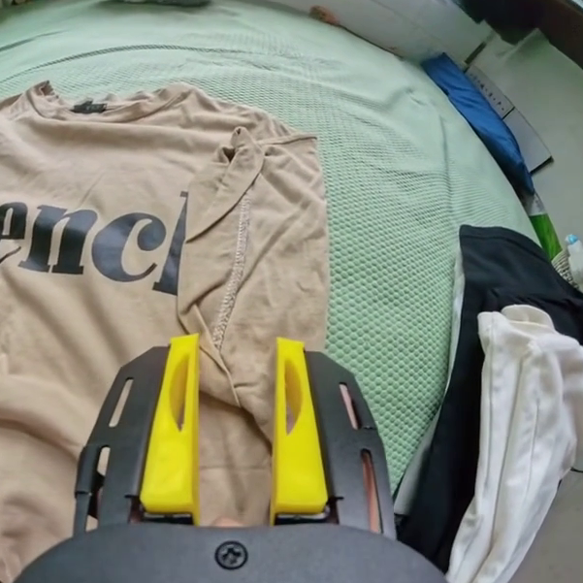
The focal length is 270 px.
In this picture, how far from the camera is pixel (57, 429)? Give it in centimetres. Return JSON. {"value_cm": 11.0}
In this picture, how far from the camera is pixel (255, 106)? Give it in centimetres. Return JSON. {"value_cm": 29.4}
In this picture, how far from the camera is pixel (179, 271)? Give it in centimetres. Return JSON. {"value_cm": 18.0}
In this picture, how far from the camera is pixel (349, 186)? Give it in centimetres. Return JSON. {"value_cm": 27.9}
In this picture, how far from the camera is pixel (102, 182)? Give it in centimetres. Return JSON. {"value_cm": 18.8}
